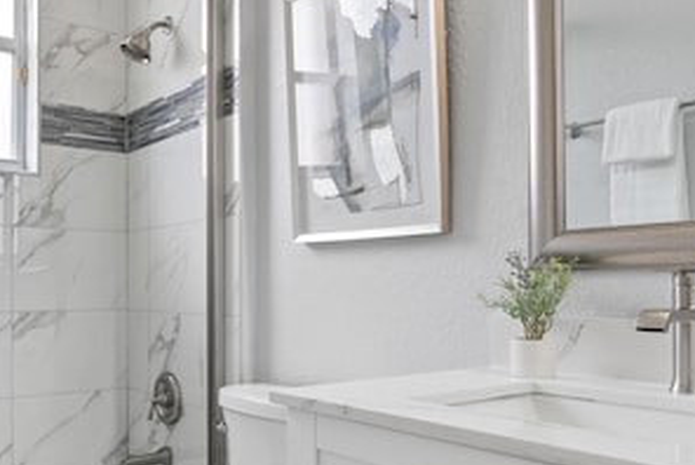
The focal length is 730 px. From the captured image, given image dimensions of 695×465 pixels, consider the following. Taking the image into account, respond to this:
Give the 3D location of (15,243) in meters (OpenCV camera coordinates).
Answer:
(-1.14, 0.03, 2.39)

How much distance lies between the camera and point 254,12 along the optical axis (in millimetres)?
2141

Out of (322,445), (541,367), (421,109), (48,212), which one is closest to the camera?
(322,445)

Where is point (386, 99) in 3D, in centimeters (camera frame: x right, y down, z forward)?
(8, -29, 169)

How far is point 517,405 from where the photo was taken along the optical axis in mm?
1163

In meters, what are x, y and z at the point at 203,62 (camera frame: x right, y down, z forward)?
(-0.45, -0.51, 2.26)

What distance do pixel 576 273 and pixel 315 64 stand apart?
2.91 feet

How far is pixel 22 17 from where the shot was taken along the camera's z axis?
8.17 ft

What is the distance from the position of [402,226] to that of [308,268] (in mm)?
385

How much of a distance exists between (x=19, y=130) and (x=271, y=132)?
971 mm

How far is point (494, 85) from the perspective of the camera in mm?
1505

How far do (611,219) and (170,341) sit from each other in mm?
1535

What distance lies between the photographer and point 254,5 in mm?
2146

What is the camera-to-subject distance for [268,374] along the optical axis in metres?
2.03

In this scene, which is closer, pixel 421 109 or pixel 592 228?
pixel 592 228

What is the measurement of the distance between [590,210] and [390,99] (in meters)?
0.55

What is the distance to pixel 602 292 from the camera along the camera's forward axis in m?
1.31

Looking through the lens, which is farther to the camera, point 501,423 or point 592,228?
point 592,228

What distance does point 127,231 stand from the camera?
8.76 ft

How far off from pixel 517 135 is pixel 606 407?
0.56 m

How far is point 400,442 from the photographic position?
2.98 feet

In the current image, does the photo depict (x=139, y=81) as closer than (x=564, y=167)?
No

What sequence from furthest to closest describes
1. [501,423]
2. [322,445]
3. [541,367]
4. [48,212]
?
[48,212]
[541,367]
[322,445]
[501,423]
